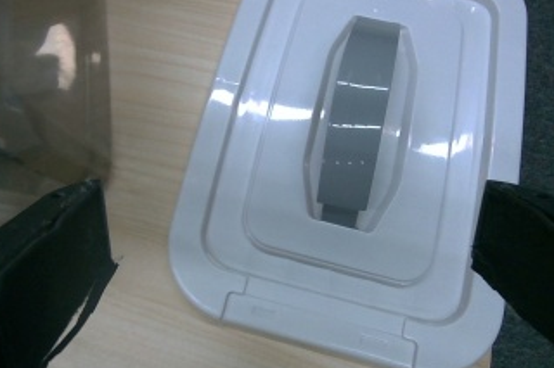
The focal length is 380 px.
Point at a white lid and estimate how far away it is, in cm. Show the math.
Location: (371, 291)
Endpoints: (197, 138), (517, 174)
Size in the image = √((517 - 197)² + (174 - 138)²) = 322 px
Physical size ≈ 17.3 cm
Distance = focal length · physical size / size in the image = 380 · 17.3 / 322 = 20.4 cm
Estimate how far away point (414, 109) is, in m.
0.215
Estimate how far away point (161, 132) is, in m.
0.218
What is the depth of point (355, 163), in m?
0.179
